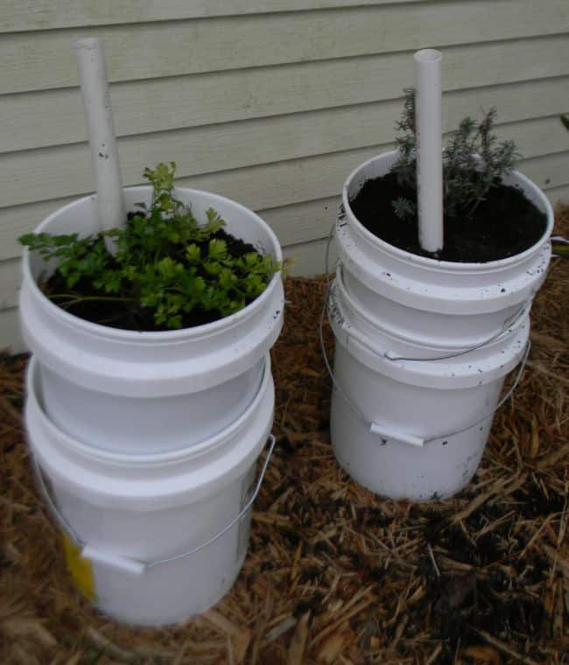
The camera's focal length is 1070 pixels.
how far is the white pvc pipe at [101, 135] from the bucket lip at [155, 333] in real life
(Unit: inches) 11.1in
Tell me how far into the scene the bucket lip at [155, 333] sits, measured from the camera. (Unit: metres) 1.189m
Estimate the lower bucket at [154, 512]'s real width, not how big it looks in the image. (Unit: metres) 0.256m
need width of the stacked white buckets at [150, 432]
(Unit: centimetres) 29.3cm
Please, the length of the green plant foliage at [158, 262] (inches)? 12.7in
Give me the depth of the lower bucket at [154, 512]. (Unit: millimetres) 1351mm
